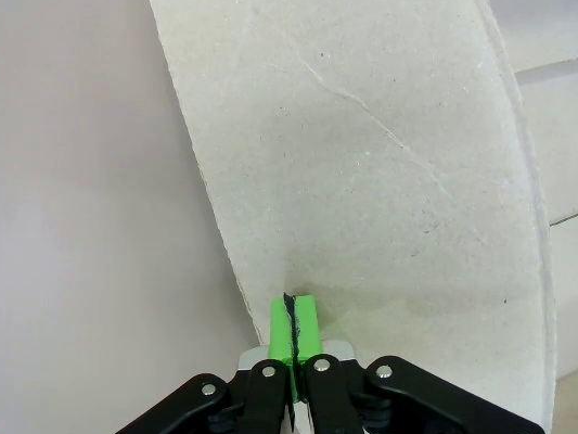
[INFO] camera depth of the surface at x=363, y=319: 14.3 centimeters.
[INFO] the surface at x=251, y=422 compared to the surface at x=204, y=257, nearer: The surface at x=251, y=422.
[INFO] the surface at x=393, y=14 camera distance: 11.2 centimeters.
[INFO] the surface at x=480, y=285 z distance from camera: 12.8 centimeters.
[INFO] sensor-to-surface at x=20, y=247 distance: 24.5 centimeters.
